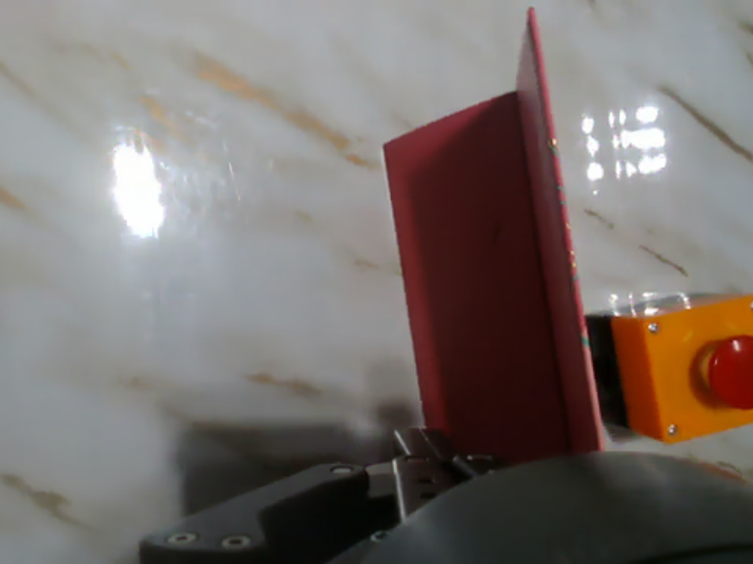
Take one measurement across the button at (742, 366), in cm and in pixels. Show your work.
Actual span ≈ 3.9 cm
Edges: (742, 336), (742, 408)
Span in pixels = 408 - 336 = 72 px
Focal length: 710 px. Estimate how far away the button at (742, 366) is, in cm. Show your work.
Distance = focal length · actual span / span in pixels = 710 · 3.9 / 72 = 38.5 cm
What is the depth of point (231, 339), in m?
0.42
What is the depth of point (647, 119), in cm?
46.5
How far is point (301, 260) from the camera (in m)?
0.43
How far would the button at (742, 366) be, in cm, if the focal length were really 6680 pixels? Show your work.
Distance = focal length · actual span / span in pixels = 6680 · 3.9 / 72 = 361.8 cm
